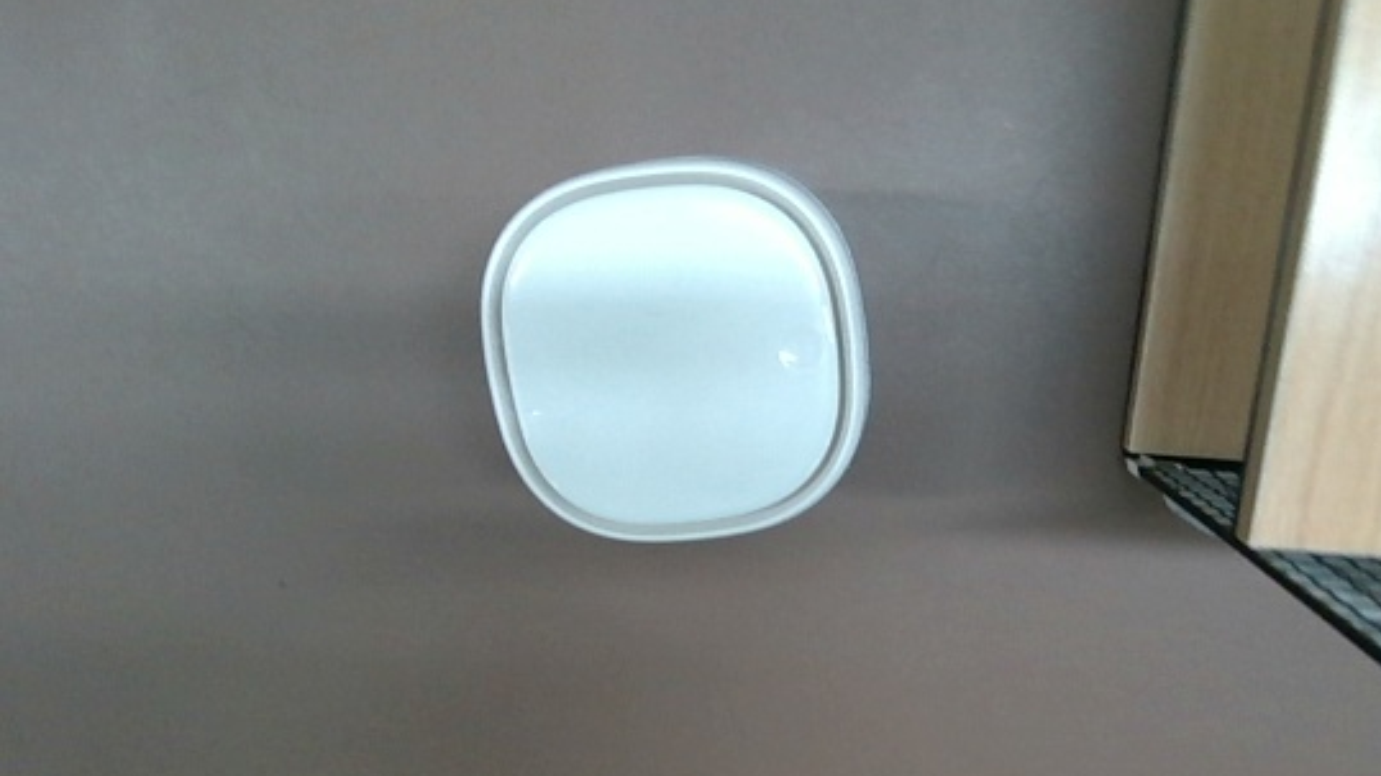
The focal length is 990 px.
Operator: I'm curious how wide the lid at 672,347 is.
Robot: roughly 13.3 cm
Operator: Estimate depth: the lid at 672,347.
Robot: roughly 34.3 cm
